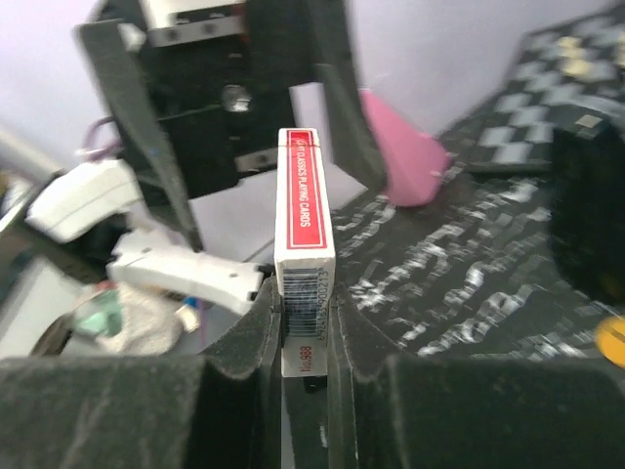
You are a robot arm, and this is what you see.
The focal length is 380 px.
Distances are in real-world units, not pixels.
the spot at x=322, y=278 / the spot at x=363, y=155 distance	89 mm
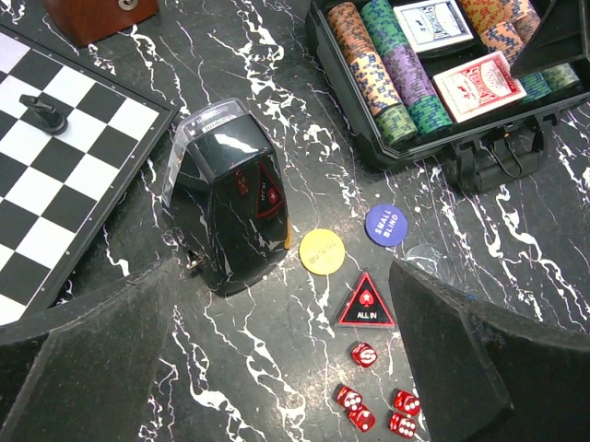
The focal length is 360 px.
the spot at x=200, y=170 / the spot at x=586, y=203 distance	499 mm
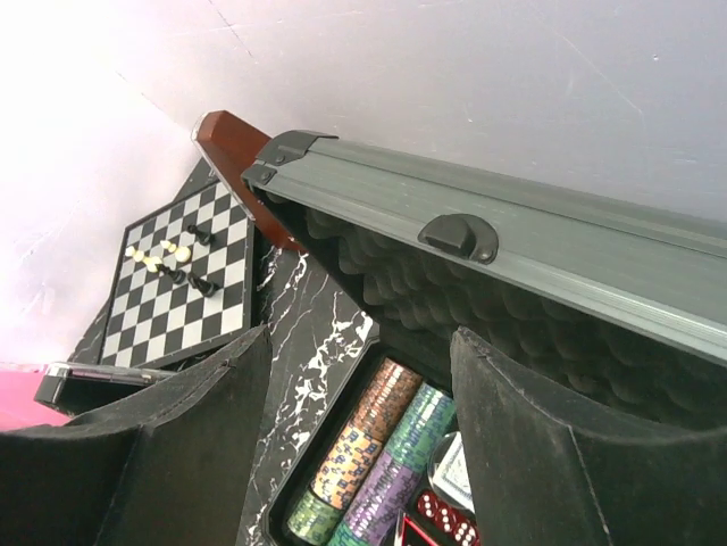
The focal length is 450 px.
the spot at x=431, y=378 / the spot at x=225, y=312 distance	317 mm
